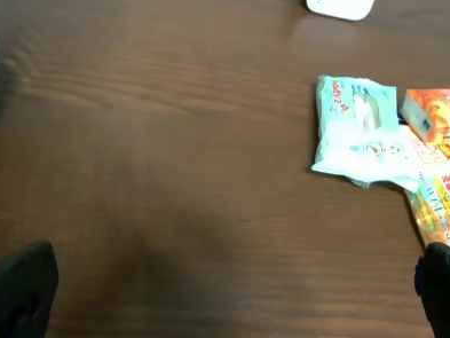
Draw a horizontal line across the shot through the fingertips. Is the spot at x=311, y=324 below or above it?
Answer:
below
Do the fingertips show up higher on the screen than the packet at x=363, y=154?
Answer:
no
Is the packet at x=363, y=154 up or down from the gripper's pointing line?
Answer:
down
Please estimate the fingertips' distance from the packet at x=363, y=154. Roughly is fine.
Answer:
223 mm
